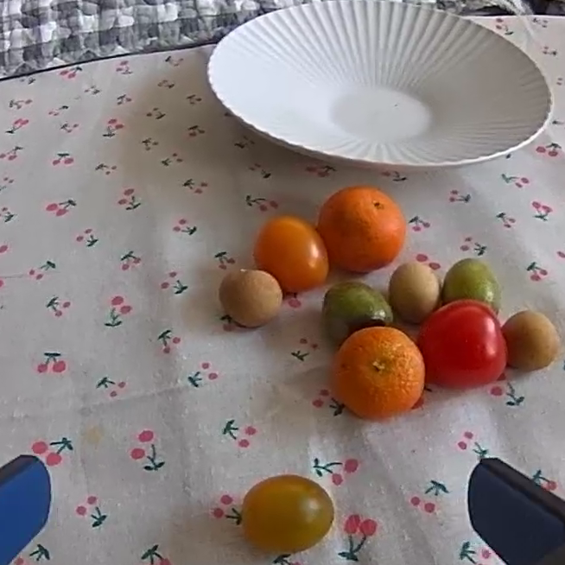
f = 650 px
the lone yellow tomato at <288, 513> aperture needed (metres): 0.033
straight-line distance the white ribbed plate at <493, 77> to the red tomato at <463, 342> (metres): 0.231
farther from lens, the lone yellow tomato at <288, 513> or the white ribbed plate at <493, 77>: white ribbed plate
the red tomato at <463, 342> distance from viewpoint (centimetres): 25.5
